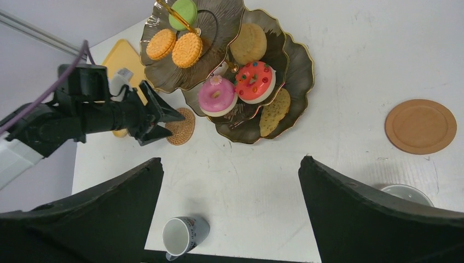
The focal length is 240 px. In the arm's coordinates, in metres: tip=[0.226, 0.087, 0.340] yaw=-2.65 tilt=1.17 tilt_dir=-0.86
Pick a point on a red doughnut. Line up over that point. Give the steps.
Red doughnut: pixel (255, 78)
Spot straight below the gripper: (316, 180)
Gap right in the picture ≈ -0.054 m
Gap up in the picture ≈ 0.151 m
Picture right, in the arm's axes = (cos(yaw), sin(yaw)) = (cos(-2.65), sin(-2.65)) = (-0.882, -0.472)
Picture up, in the arm's axes = (-sin(yaw), cos(yaw)) = (0.472, -0.882)
Move = gap right · picture right + gap up · picture up = -0.054 · (-0.882, -0.472) + 0.151 · (0.472, -0.882) = (0.119, -0.108) m
New position = tip + move = (0.226, 0.087) + (0.119, -0.108) = (0.345, -0.021) m
Distance to move = √(0.119² + (-0.108)²) = 0.161 m
Lined up before moving (within 0.02 m)? 0.161 ≥ 0.02, so no
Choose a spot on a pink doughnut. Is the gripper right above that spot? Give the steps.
Pink doughnut: pixel (218, 97)
Spot straight below the gripper: (316, 180)
Gap right in the picture ≈ -0.119 m
Gap up in the picture ≈ 0.131 m
Picture right, in the arm's axes = (cos(yaw), sin(yaw)) = (cos(-2.65), sin(-2.65)) = (-0.882, -0.472)
Picture up, in the arm's axes = (-sin(yaw), cos(yaw)) = (0.472, -0.882)
Move = gap right · picture right + gap up · picture up = -0.119 · (-0.882, -0.472) + 0.131 · (0.472, -0.882) = (0.167, -0.059) m
New position = tip + move = (0.226, 0.087) + (0.167, -0.059) = (0.393, 0.028) m
Distance to move = √(0.167² + (-0.059)²) = 0.177 m
Lined up (within 0.02 m)? 0.177 ≥ 0.02, so no
